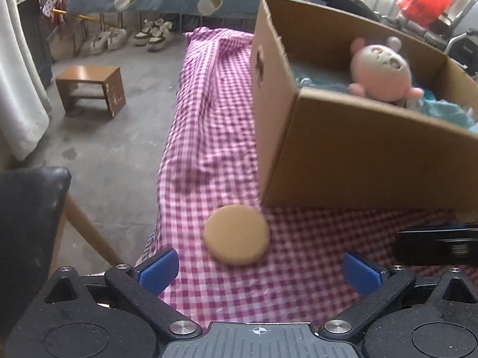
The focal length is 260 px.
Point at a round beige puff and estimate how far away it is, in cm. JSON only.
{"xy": [235, 231], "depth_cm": 18.3}
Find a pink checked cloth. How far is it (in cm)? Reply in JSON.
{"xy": [208, 164], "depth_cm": 22.0}
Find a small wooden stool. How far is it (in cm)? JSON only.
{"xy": [105, 76], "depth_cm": 76.1}
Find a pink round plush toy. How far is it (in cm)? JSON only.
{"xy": [381, 73], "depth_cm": 28.8}
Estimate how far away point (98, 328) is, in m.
0.051
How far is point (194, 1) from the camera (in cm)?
123.7
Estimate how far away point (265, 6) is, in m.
0.227
